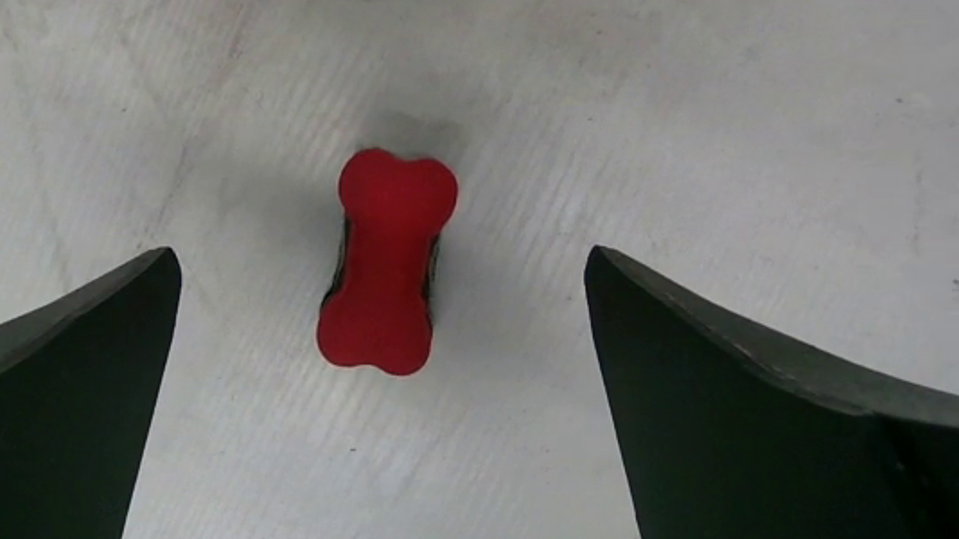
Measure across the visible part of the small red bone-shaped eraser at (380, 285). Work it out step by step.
Real size ≈ 6.9 cm
Opposite edges: (366, 365), (403, 158)
Size in the image = √((403 − 366)² + (365 − 158)²) = 210 px
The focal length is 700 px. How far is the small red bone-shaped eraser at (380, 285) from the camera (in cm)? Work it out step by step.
Depth = focal length × real size ÷ size in the image = 700 × 6.9 ÷ 210 = 23.0 cm
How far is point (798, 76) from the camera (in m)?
0.239
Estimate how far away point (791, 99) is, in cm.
24.0
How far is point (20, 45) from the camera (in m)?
0.245
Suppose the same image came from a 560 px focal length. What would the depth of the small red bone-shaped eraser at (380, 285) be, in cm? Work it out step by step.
Depth = focal length × real size ÷ size in the image = 560 × 6.9 ÷ 210 = 18.4 cm
